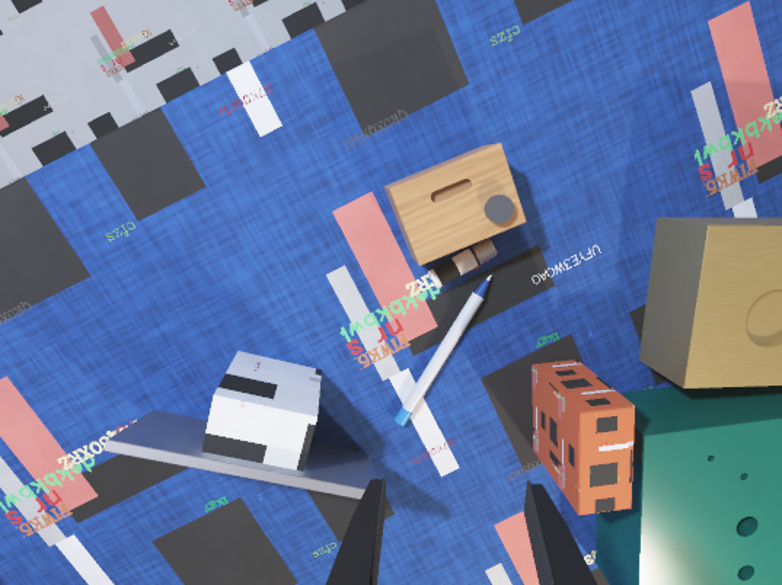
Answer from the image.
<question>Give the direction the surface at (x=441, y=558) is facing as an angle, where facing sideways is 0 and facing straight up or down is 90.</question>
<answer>approx. 90°</answer>
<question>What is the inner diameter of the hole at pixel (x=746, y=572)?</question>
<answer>approx. 14 mm</answer>
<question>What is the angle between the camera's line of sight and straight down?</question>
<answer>approx. 12°</answer>
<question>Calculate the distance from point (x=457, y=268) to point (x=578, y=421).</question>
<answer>approx. 134 mm</answer>
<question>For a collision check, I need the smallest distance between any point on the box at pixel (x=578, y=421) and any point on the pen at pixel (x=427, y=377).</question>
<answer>approx. 63 mm</answer>
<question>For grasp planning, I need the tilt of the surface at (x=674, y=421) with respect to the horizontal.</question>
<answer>approx. 90°</answer>
